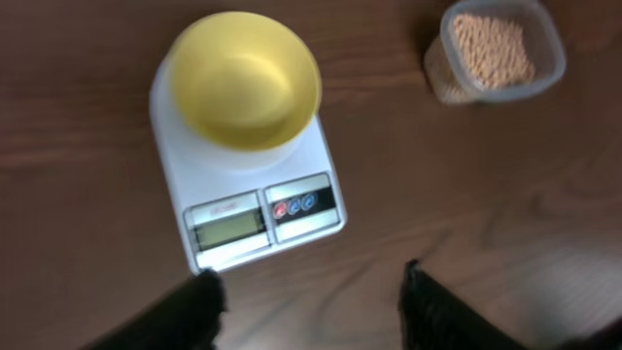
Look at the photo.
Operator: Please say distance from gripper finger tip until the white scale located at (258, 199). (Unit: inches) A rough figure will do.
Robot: Approximately 8 in.
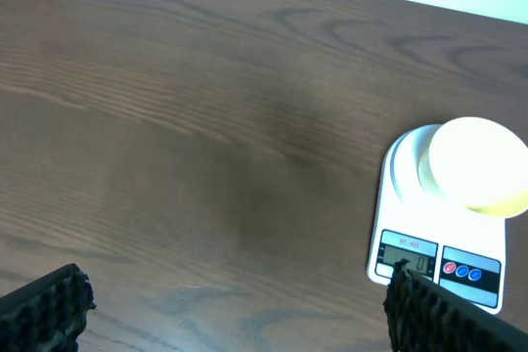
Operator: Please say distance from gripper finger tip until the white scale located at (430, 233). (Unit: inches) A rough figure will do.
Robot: Approximately 14 in.
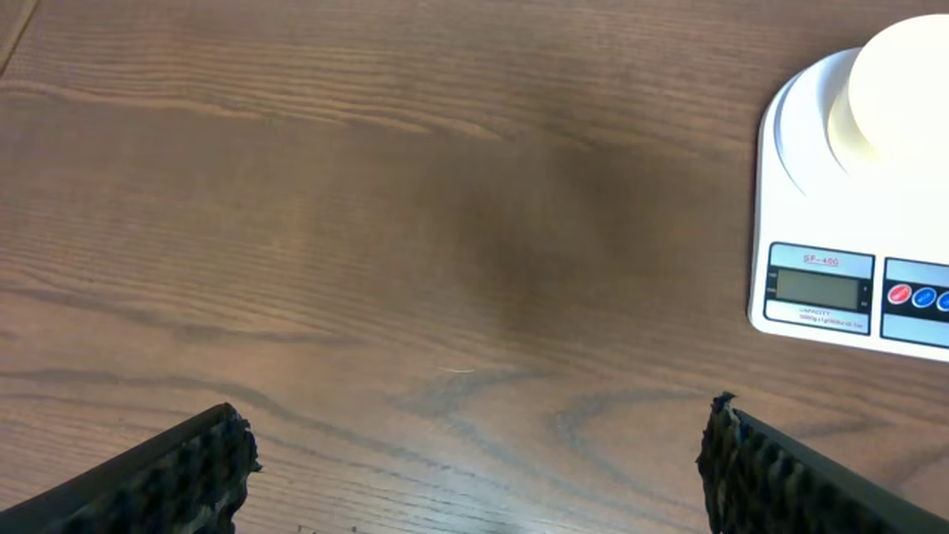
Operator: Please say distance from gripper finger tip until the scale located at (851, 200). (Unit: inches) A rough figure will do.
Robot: Approximately 14 in.
